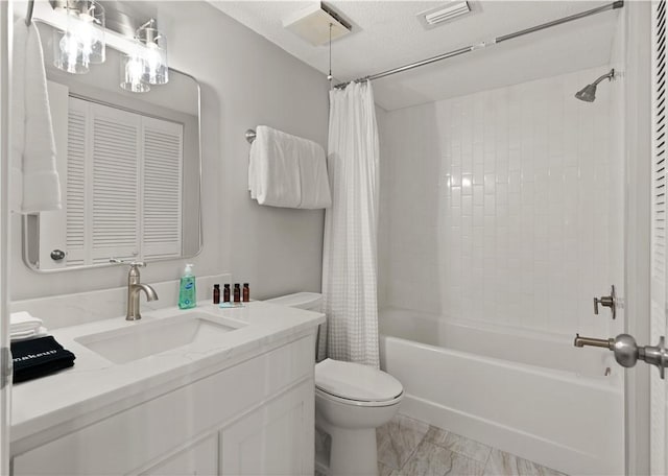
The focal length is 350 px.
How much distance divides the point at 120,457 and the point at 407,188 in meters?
2.73

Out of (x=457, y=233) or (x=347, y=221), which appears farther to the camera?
(x=457, y=233)

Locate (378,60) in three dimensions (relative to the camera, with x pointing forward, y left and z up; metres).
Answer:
(2.23, -0.28, 1.13)

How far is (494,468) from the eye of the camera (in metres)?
1.75

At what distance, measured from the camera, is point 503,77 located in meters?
2.45

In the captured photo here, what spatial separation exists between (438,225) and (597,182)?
1092mm

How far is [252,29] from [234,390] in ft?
5.91

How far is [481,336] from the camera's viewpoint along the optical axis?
103 inches

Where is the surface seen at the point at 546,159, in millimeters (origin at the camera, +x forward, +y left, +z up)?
(2467, -1496, 555)

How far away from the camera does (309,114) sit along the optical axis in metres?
2.29

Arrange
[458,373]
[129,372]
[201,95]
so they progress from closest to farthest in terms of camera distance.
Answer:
[129,372], [201,95], [458,373]

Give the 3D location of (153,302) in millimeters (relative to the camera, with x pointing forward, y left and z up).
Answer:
(1445, 743, -265)

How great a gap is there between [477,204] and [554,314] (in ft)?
3.12

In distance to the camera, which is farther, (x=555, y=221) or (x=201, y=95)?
(x=555, y=221)

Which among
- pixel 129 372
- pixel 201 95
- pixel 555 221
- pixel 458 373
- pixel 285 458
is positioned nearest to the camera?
pixel 129 372

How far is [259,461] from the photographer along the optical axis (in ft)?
3.75

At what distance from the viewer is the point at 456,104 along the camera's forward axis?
2.82 m

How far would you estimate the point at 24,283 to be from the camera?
1.12 metres

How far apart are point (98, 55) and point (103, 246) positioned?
0.69m

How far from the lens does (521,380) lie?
1.85 meters

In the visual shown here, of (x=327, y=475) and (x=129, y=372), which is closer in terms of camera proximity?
(x=129, y=372)

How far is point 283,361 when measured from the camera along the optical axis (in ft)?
4.06

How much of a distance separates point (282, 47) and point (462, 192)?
170cm
